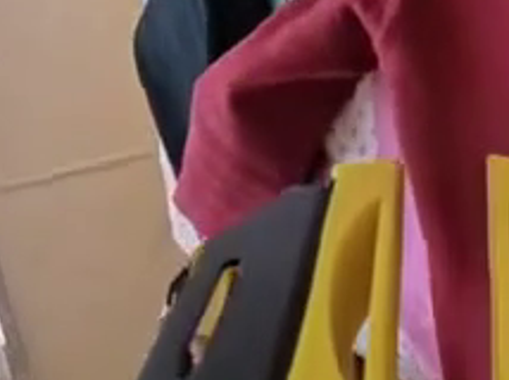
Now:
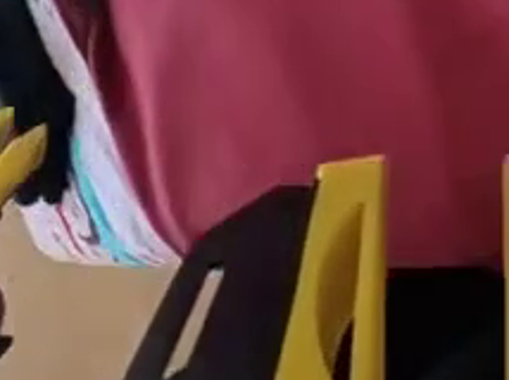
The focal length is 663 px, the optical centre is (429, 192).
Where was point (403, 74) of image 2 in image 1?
out of view
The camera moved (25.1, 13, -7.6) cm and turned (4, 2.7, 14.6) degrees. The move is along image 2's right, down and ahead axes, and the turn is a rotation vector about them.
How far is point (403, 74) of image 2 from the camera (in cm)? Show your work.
Same point in image 1: out of view, so can't triangulate
Estimated depth: about 28.5 cm
